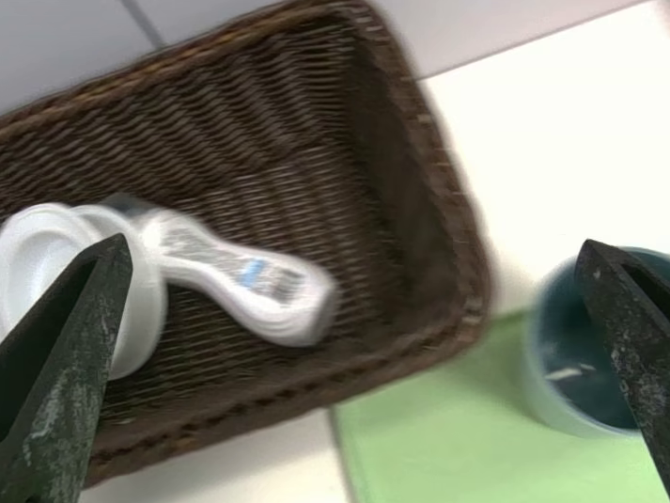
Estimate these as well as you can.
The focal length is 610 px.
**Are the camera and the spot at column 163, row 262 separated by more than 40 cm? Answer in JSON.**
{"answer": false}

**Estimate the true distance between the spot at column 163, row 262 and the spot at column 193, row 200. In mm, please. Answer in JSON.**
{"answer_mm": 71}

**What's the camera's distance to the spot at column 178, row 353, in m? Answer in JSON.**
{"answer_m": 0.364}

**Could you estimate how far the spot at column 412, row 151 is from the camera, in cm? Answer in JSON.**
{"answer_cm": 27.9}

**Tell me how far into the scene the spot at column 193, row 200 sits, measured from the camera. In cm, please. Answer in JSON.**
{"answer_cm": 39.5}

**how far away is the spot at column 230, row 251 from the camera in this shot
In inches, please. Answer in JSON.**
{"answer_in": 13.2}

